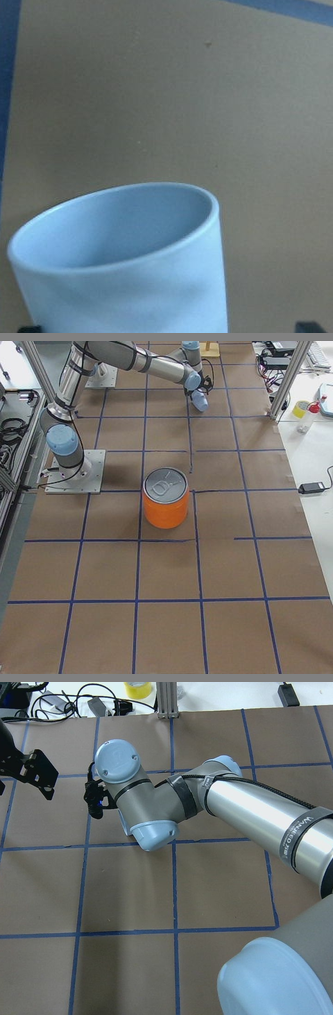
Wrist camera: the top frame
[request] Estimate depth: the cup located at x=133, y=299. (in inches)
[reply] Depth: 5 in.
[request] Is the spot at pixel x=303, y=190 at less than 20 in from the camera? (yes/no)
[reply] Yes.
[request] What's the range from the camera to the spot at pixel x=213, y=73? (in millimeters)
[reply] 205 mm, roughly.
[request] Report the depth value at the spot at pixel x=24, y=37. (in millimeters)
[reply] It's roughly 174 mm from the lens.
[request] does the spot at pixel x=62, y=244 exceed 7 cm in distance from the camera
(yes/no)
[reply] Yes.
